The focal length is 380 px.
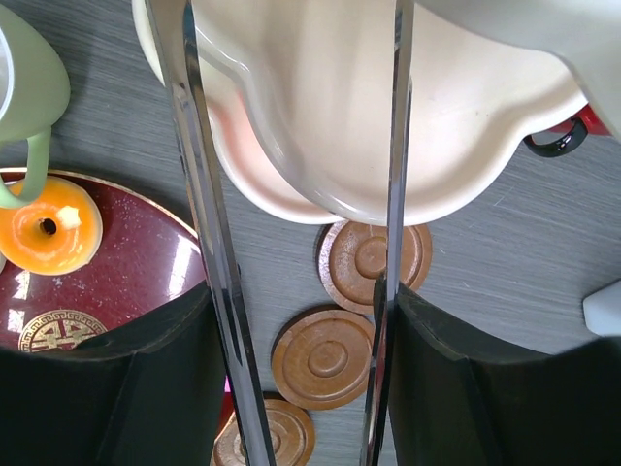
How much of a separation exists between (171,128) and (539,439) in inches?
11.81

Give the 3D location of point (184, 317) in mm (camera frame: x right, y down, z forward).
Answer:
(-31, 21, 93)

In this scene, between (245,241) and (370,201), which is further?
(245,241)

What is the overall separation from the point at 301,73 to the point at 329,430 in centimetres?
36.6

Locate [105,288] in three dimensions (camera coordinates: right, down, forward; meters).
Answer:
(-0.168, 0.046, 0.307)

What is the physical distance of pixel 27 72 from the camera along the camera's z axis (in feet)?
0.624

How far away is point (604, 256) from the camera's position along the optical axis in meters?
0.420

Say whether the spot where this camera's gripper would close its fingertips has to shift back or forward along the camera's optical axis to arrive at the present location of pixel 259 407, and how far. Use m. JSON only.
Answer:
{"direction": "back", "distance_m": 0.038}

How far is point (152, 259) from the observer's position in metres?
0.309

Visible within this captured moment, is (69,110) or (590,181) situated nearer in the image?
(69,110)

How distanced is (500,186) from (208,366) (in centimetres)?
34.7

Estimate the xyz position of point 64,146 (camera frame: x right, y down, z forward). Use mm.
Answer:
(-183, -64, 278)

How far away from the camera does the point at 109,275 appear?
1.000 feet

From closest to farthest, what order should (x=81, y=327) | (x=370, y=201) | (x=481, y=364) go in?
(x=481, y=364), (x=370, y=201), (x=81, y=327)

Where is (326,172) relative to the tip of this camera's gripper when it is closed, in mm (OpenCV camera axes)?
(9, -44, 18)

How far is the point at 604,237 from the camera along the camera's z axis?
16.28 inches

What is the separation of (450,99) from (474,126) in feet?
0.065

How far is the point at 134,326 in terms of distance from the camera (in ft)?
0.286

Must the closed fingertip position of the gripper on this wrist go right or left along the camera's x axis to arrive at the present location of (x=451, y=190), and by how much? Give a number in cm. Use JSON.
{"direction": "right", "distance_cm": 7.2}

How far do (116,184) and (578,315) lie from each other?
1.618ft

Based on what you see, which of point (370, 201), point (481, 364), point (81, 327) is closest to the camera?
point (481, 364)

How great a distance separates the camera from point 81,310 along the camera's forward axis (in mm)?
307

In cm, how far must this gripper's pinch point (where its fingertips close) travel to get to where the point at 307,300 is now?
20.9

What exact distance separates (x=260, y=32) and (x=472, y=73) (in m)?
0.104

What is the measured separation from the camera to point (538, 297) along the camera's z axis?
1.356 ft

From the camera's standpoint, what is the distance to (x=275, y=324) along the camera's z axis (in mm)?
352

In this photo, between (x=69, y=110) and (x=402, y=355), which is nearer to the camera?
(x=402, y=355)
